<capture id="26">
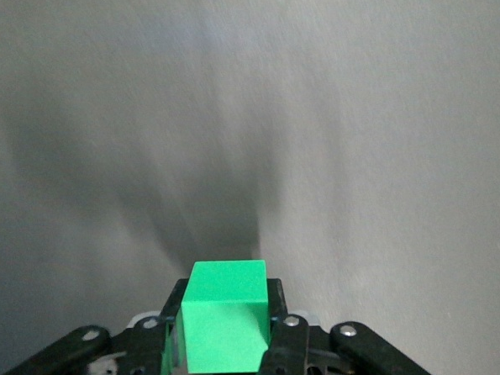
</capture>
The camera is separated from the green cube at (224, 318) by 13.5 cm.
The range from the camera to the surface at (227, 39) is 15.9 cm.
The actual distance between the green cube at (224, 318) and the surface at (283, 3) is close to 14.7 cm.
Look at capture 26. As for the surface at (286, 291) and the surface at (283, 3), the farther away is the surface at (286, 291).
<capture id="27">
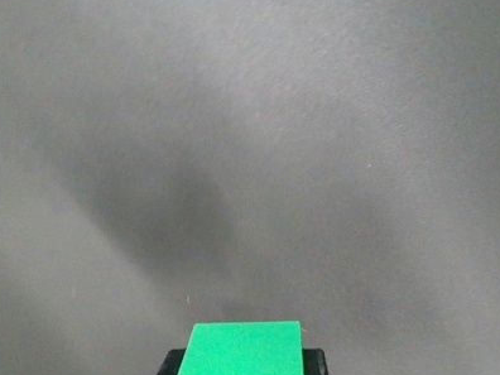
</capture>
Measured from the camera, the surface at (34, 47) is 19.8 cm away.
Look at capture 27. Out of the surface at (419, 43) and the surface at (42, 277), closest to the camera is the surface at (419, 43).
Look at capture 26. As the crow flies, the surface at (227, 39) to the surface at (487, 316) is 22.1 cm.
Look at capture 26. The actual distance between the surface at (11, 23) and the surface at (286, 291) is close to 19.8 cm.
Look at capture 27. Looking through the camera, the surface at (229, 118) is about 19.9 cm away.
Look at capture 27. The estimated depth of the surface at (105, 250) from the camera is 21.5 cm.
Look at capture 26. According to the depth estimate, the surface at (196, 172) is 17.4 cm from the camera.
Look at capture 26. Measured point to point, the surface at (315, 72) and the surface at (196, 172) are 8.0 cm apart.
